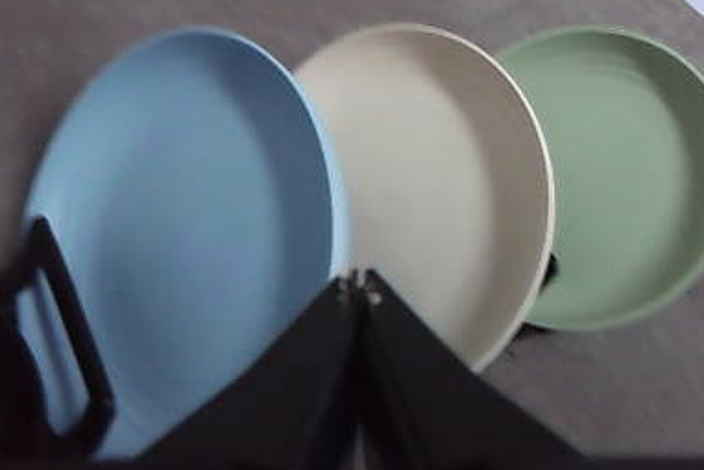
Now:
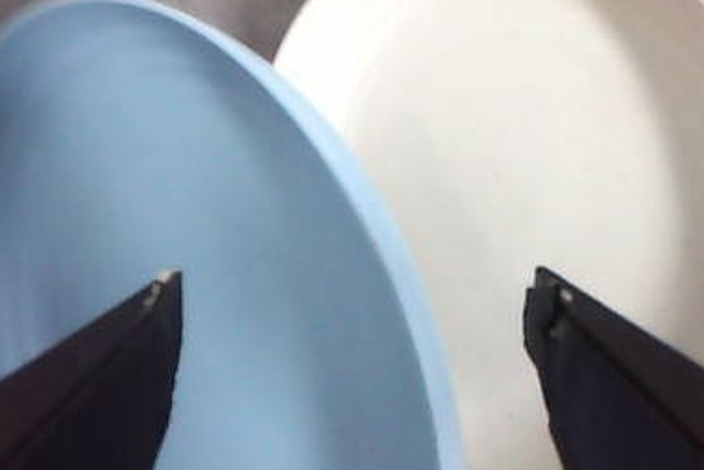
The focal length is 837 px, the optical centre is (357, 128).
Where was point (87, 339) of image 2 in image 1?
on the gripper
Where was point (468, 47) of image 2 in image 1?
[377, 118]
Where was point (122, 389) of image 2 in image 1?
on the gripper
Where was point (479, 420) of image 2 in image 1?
hidden
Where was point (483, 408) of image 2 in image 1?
hidden
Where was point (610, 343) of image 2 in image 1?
on the gripper
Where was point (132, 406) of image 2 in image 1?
on the gripper
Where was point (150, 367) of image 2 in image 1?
on the gripper
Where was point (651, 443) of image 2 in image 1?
on the gripper
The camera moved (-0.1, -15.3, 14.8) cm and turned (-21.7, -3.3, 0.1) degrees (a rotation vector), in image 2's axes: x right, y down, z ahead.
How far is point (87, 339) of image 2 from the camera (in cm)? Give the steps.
In image 1: it moves with the camera, so can't triangulate
Depth by eye ≈ 10.6 cm
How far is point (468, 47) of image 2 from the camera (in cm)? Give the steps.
In image 1: (377, 118)
Lens distortion: small
With the camera's turn undone = (377, 118) rotated by (21.7, 3.3, -0.1) degrees = (429, -217)
Disparity in y = -217 − 47 = -264 px
Pixels from centre = -217 − 128 = -345 px
Depth = (focal length × move down − pixels from centre × move ahead) / disparity = (837 × (-15.3) − (-345) × 14.8) / (-264) = (-12806.1 − (-5106)) / (-264) = -7700.1 / (-264) = 29.2 cm
